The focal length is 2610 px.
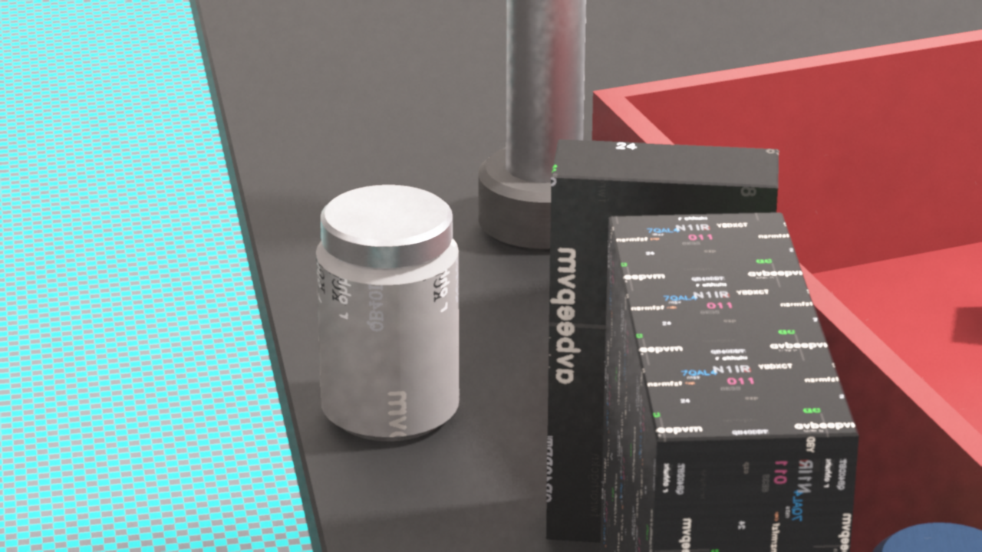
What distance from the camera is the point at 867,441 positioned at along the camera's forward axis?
1.04m

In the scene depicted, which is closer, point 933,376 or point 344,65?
point 933,376

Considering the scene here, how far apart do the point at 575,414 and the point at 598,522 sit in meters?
0.06

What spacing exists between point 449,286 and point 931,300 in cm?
27.9

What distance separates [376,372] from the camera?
117.8cm

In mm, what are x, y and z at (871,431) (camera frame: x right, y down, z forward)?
(152, 62, 1038)

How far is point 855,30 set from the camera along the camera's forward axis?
1.64 m

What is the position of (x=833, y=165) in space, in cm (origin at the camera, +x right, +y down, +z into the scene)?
(17.3, -5.6, 131.6)

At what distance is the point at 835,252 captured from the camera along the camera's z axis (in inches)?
52.79

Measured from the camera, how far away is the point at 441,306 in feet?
3.85

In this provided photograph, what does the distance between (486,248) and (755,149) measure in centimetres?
32.4

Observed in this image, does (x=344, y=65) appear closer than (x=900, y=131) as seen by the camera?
No

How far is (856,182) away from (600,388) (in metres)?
0.29

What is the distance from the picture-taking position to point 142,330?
3010 mm

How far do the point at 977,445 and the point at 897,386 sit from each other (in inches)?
1.97

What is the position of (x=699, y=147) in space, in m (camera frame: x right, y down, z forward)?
(0.086, -0.053, 1.071)

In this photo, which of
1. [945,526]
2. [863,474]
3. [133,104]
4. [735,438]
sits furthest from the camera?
[133,104]

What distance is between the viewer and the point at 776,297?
34.54 inches

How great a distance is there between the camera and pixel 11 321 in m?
3.03

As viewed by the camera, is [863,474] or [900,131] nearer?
[863,474]

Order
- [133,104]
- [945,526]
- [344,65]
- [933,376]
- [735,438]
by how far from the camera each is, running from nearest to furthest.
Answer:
1. [735,438]
2. [945,526]
3. [933,376]
4. [344,65]
5. [133,104]

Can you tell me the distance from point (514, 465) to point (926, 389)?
24.0 centimetres

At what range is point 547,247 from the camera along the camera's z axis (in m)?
1.36
